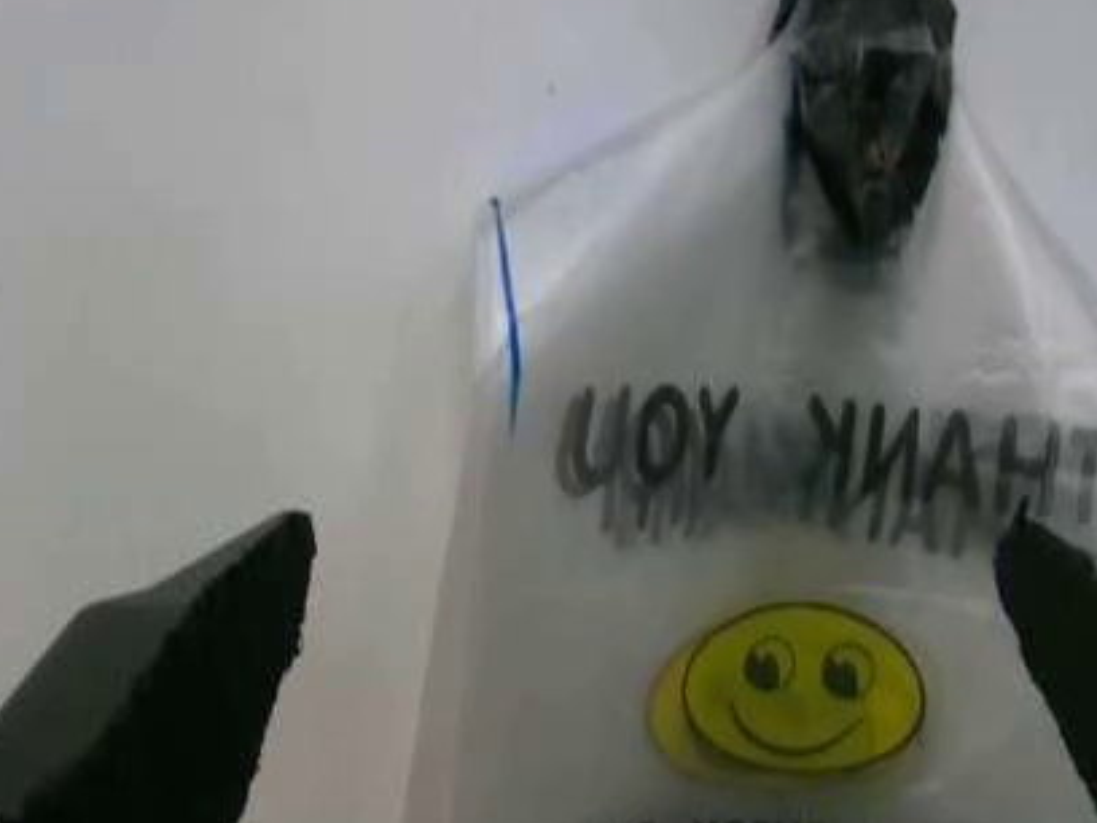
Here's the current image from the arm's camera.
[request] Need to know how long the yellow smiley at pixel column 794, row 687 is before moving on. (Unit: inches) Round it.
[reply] 5in.
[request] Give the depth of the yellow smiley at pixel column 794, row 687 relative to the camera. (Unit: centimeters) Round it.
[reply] 39cm.
